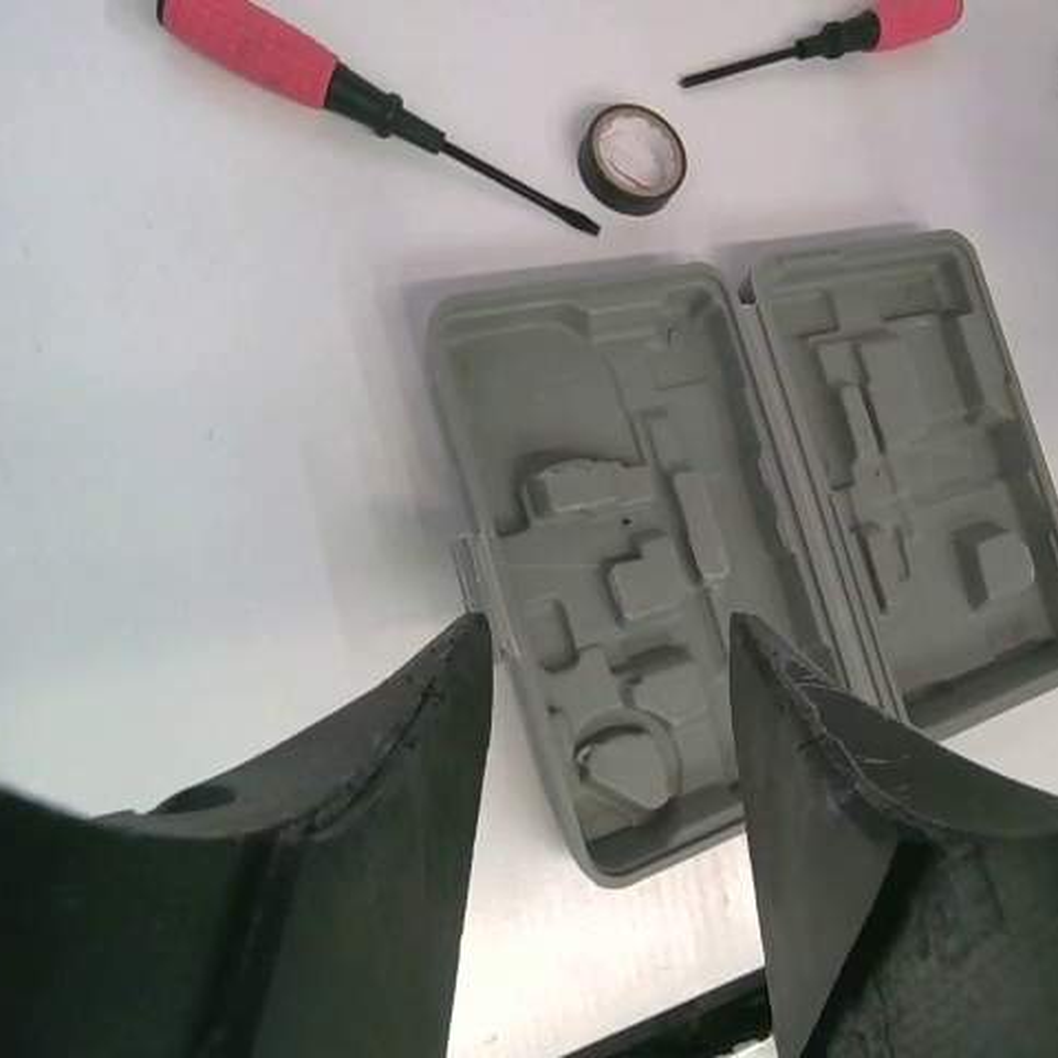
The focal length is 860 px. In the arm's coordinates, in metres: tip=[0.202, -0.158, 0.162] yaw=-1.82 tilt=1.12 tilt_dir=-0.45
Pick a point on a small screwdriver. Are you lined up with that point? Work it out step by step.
Small screwdriver: at (245, 38)
Going straight down, the gripper lands at: (446, 672)
Error right in the picture ≈ -0.078 m
Error up in the picture ≈ 0.204 m
Picture right, in the arm's axes = (cos(yaw), sin(yaw)) = (cos(-1.82), sin(-1.82)) = (-0.247, -0.969)
Picture up, in the arm's axes = (-sin(yaw), cos(yaw)) = (0.969, -0.247)
Move = error right · picture right + error up · picture up = -0.078 · (-0.247, -0.969) + 0.204 · (0.969, -0.247) = (0.217, 0.025) m
New position = tip + move = (0.202, -0.158) + (0.217, 0.025) = (0.419, -0.133) m
Distance to move = √(0.217² + 0.025²) = 0.218 m
Lined up (within 0.02 m)? 0.218 ≥ 0.02, so no
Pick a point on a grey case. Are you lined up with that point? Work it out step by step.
Grey case: at (807, 457)
Going straight down, the gripper lands at: (446, 672)
Error right in the picture ≈ 0.130 m
Error up in the picture ≈ 0.081 m
Picture right, in the arm's axes = (cos(yaw), sin(yaw)) = (cos(-1.82), sin(-1.82)) = (-0.247, -0.969)
Picture up, in the arm's axes = (-sin(yaw), cos(yaw)) = (0.969, -0.247)
Move = error right · picture right + error up · picture up = 0.130 · (-0.247, -0.969) + 0.081 · (0.969, -0.247) = (0.046, -0.146) m
New position = tip + move = (0.202, -0.158) + (0.046, -0.146) = (0.248, -0.304) m
Distance to move = √(0.046² + (-0.146)²) = 0.153 m
Lined up (within 0.02 m)? 0.153 ≥ 0.02, so no
